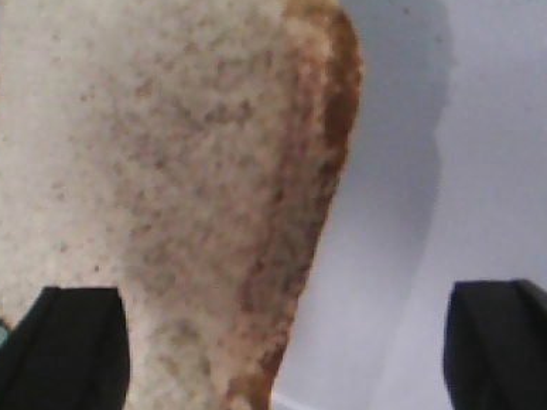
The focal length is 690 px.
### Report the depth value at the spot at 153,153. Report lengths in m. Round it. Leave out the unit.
0.14

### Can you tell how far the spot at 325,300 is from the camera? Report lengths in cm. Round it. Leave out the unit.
17

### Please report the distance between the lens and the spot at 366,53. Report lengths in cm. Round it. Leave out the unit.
15

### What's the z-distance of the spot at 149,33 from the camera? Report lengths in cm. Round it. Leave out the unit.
14

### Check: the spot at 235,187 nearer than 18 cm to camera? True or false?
True

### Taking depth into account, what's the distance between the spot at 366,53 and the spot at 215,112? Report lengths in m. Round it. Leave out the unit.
0.04

